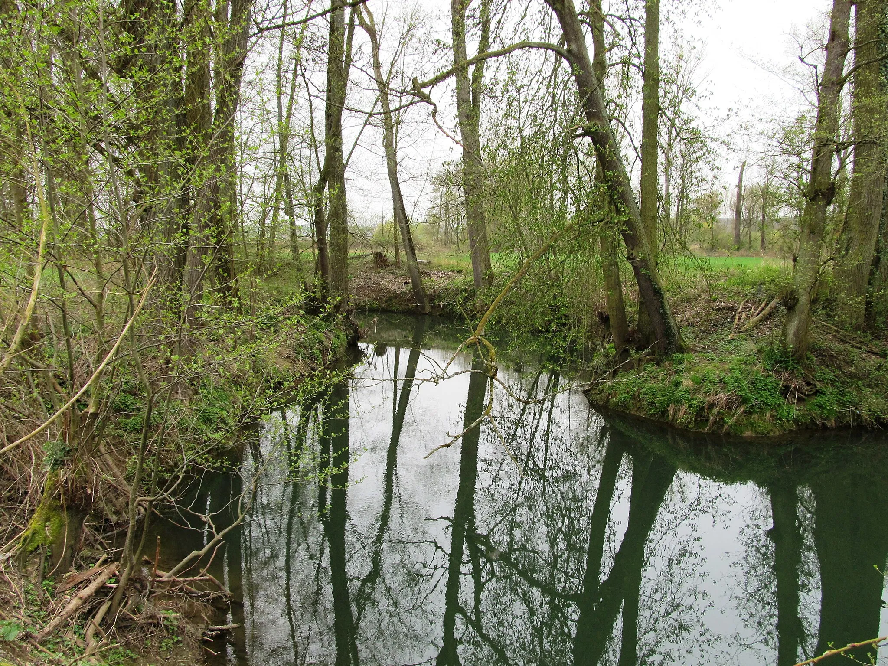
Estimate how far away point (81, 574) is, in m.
3.58
